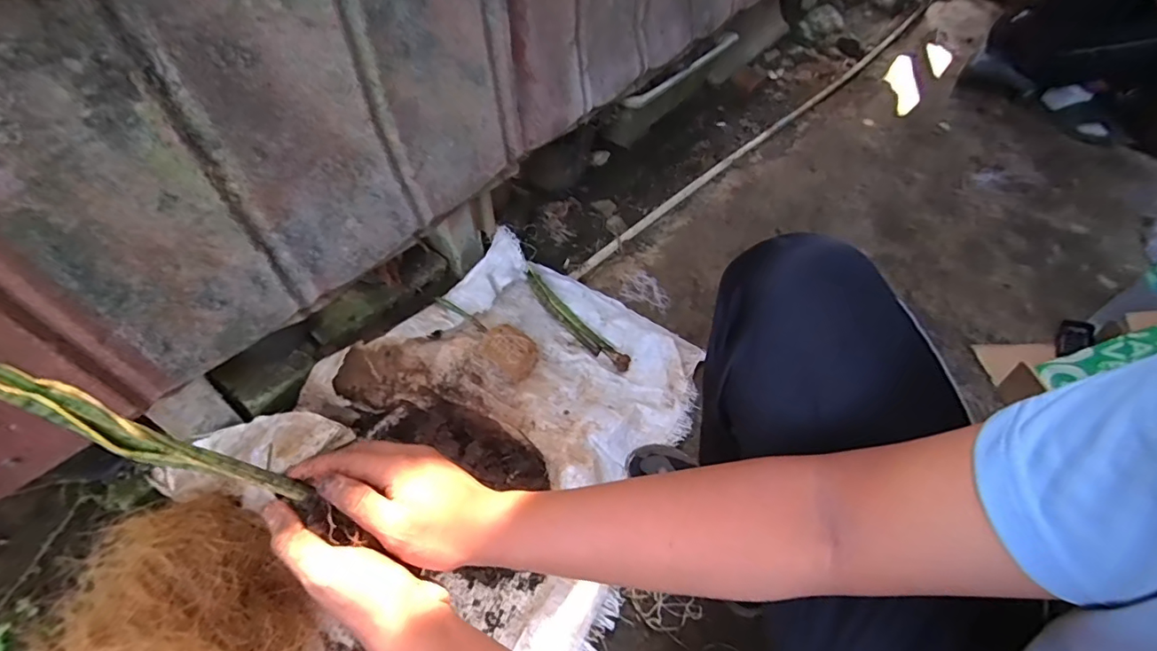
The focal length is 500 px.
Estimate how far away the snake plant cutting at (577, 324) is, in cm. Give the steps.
Opposite edges: (525, 272), (628, 368)
Actual span ≈ 27.9 cm
Span in pixels = √((628 - 525)² + (368 - 272)²) = 141 px
Depth = focal length · actual span / span in pixels = 500 · 27.9 / 141 = 98.9 cm
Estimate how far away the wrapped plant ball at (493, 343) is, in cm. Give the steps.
Opposite edges: (440, 297), (527, 378)
Actual span ≈ 22.2 cm
Span in pixels = √((527 - 440)² + (378 - 297)²) = 119 px
Depth = focal length · actual span / span in pixels = 500 · 22.2 / 119 = 93.3 cm
